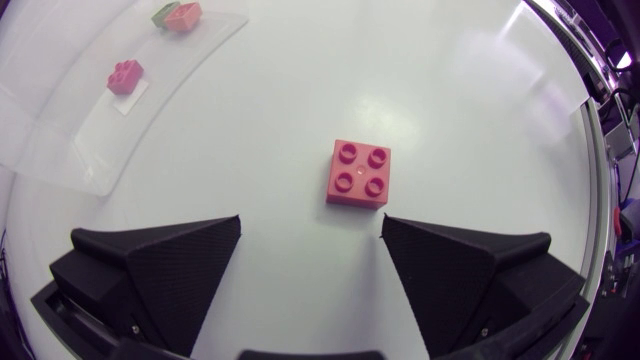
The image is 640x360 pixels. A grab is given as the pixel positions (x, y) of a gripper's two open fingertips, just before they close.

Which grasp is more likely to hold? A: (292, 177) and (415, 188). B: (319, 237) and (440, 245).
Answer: A

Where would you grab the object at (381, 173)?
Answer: [[310, 170], [401, 184]]

